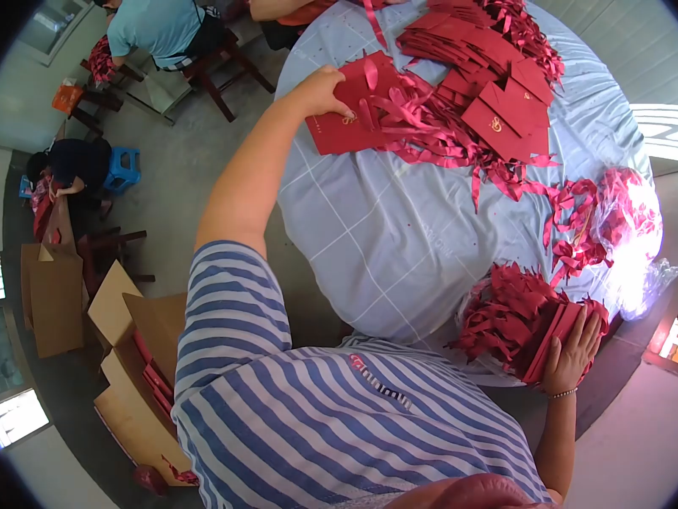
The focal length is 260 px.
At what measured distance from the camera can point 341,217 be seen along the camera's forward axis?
528mm

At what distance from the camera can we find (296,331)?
1856 millimetres

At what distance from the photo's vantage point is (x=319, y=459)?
12.6 cm

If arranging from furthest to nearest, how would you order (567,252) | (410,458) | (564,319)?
1. (567,252)
2. (564,319)
3. (410,458)

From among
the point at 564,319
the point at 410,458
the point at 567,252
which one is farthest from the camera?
the point at 567,252

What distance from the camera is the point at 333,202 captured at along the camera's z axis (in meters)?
0.529

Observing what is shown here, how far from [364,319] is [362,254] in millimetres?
136

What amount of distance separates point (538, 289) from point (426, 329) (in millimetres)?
243

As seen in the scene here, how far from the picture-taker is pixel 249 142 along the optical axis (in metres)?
0.307

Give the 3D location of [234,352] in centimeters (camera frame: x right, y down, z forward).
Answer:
(-7.5, 6.9, 16.5)

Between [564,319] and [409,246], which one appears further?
[409,246]

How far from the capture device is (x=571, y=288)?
0.478 m

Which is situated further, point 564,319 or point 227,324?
point 564,319

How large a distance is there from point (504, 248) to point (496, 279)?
0.091 meters

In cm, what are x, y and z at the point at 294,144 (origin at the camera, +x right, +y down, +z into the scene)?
(-9.8, -23.7, 52.7)

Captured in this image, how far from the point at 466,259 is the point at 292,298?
1344 mm

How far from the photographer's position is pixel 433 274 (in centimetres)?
50.7

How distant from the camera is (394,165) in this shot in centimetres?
50.8

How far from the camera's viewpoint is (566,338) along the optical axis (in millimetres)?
292

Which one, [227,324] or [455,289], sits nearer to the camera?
[227,324]

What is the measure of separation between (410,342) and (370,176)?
35.2 centimetres

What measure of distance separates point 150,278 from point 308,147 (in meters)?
1.838

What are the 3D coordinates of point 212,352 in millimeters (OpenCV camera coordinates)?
(-90, 68, 158)
